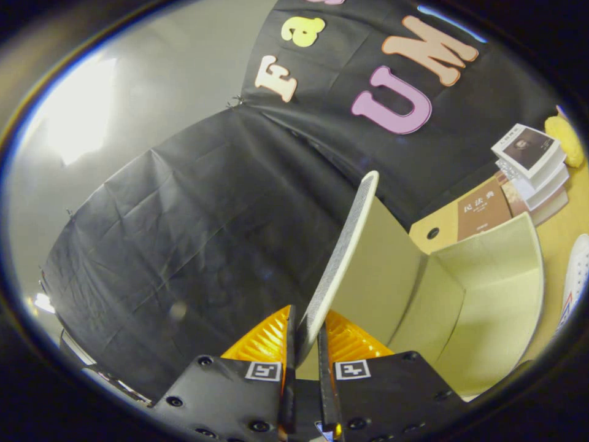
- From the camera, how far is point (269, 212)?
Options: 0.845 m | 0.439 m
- 0.845 m
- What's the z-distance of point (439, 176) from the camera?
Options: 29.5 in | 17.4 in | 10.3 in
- 29.5 in
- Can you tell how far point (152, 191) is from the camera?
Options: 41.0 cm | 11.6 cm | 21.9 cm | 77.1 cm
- 77.1 cm
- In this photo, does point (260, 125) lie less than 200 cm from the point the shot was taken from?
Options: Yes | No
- Yes
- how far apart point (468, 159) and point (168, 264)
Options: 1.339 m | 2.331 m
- 1.339 m
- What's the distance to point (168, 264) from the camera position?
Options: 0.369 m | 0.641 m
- 0.641 m
